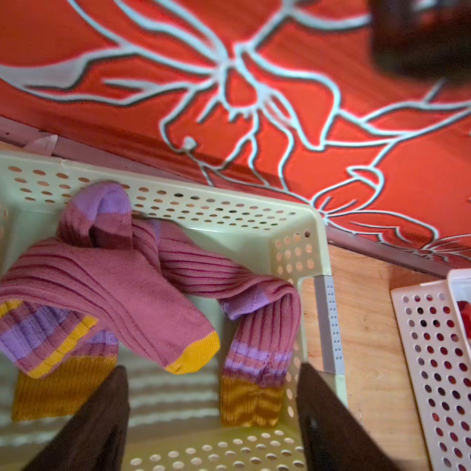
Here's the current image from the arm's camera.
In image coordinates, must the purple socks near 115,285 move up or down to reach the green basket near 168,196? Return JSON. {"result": "up"}
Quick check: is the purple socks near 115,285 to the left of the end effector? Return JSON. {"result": true}
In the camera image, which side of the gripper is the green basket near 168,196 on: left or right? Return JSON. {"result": "left"}
